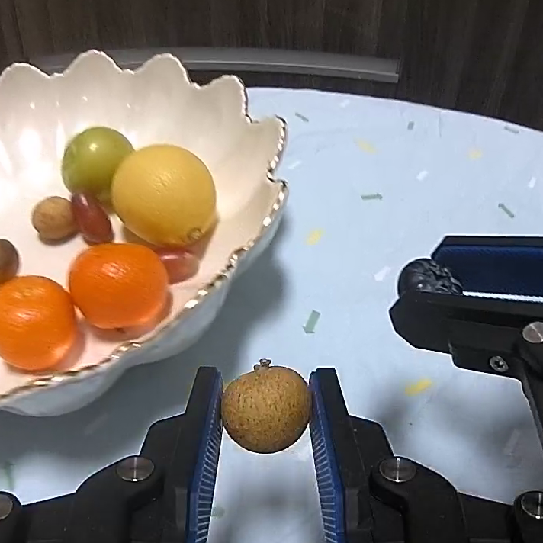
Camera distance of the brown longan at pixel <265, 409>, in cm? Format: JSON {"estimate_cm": 10.6}
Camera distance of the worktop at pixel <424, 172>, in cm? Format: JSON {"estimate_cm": 33.6}
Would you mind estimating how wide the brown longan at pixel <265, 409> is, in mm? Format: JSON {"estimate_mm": 23}
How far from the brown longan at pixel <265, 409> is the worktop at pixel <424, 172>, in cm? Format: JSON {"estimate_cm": 27.9}
